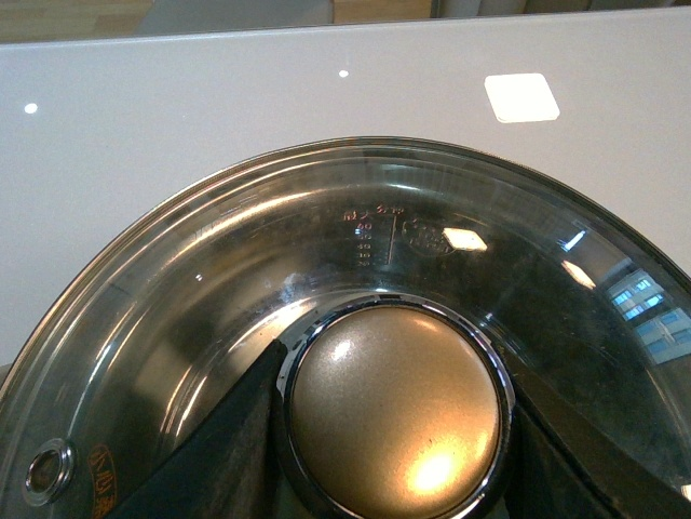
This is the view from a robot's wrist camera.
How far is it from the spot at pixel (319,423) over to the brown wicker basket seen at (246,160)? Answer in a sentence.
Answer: I can't answer that: there isn't a brown wicker basket in the photo.
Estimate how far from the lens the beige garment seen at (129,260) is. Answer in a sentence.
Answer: I'd need a view that shows the beige garment, and this one doesn't.
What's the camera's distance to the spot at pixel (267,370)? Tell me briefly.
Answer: Approximately 81 millimetres.
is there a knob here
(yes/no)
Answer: yes
